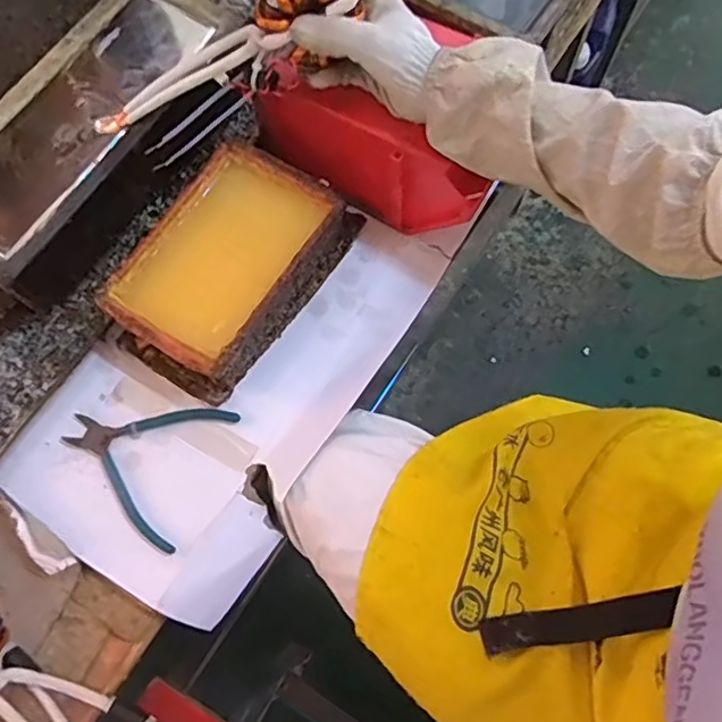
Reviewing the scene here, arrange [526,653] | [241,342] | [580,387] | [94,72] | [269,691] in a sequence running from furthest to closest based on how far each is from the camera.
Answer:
[580,387]
[269,691]
[94,72]
[241,342]
[526,653]

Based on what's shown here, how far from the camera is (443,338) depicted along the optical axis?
1.394m

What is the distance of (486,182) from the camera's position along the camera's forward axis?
0.533 metres

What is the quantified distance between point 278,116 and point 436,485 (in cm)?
36.4

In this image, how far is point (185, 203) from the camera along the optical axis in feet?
1.890

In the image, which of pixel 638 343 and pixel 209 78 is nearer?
pixel 209 78

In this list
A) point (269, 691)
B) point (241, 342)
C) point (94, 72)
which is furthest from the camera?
point (269, 691)

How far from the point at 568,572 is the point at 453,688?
0.121m

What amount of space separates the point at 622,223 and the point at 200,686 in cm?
83.8

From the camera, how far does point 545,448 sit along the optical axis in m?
0.543

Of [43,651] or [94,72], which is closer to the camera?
[43,651]

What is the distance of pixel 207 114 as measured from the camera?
0.553 metres

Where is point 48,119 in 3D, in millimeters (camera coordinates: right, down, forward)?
(-287, -221, 583)

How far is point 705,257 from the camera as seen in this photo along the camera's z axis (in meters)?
0.411

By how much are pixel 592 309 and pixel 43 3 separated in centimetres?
116.1

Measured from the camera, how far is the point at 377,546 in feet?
1.603

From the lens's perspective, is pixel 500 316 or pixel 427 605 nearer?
pixel 427 605

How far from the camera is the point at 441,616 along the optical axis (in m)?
0.471

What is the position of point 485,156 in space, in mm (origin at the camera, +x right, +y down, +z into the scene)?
(98, -162, 502)

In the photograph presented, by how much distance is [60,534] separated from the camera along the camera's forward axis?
53.4cm

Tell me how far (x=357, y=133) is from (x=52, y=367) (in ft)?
1.141

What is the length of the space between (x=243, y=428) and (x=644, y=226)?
357 mm

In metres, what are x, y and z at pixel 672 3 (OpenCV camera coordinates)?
(0.859, -0.984, 1.752)
